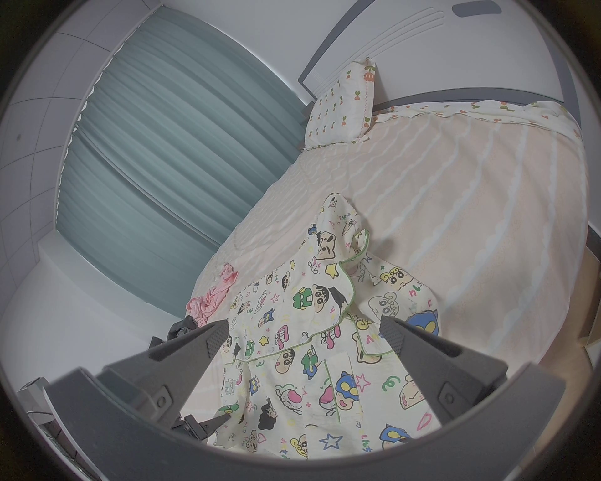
In this image, the depth of the point at <434, 151> is roughly 27.7 cm.
From the point at <298, 136> to the point at <317, 111> it is 61.4 cm.
Looking through the camera, the point at <256, 349> is about 30.5 cm away.
Measured from the camera, the point at <298, 136> is 145.6 cm away.
Of the point at <336, 104> and the point at <158, 226>, the one sitting further away is the point at <158, 226>.
Seen from the camera, the point at <232, 298> lies at a depth of 58.5 cm.
